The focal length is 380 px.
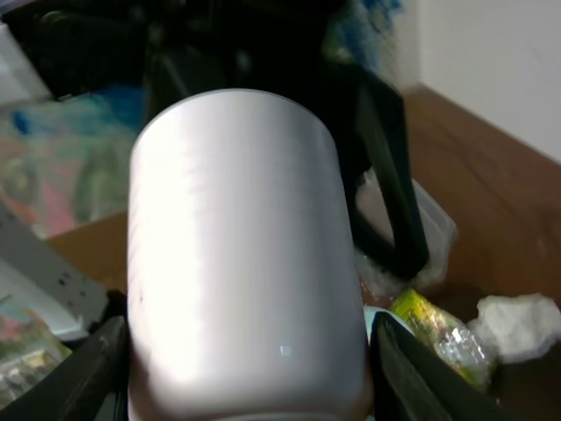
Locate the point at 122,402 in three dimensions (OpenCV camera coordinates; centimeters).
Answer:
(-3.7, 4.5, 8.5)

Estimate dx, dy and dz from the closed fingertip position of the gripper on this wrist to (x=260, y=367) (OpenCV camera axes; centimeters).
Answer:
(0.2, -0.2, -1.8)

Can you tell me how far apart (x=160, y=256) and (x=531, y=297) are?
510 millimetres

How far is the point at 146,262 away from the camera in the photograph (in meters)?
0.092

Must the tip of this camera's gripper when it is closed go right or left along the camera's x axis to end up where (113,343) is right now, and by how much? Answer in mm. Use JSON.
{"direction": "left", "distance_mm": 31}

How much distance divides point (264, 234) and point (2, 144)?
0.993 m

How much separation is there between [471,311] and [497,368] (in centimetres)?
7.7

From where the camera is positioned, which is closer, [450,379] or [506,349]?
[450,379]

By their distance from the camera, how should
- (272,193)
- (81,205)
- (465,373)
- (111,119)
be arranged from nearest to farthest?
(272,193)
(465,373)
(111,119)
(81,205)

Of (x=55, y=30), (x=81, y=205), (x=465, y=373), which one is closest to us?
(x=55, y=30)

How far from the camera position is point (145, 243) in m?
0.094

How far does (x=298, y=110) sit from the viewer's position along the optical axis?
0.351 ft

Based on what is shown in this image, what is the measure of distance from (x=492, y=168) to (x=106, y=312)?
690 mm

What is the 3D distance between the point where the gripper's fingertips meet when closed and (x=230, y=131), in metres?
0.055

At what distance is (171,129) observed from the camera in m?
0.102

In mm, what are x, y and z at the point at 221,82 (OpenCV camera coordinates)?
(-21, -46, 135)

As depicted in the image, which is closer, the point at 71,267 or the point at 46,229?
the point at 71,267

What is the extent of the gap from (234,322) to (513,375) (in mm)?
482

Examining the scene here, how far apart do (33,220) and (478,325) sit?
3.349 feet

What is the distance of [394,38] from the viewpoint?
3.124ft

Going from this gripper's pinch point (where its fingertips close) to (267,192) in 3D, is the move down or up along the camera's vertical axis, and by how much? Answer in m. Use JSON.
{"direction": "up", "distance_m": 0.039}

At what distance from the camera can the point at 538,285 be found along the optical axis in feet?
1.706

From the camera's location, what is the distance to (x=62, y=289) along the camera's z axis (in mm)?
431

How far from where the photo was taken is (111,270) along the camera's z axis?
82.0cm

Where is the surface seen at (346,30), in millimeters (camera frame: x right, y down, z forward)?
(156, -429, 912)

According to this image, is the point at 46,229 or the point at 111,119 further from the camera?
the point at 46,229

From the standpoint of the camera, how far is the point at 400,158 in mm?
142
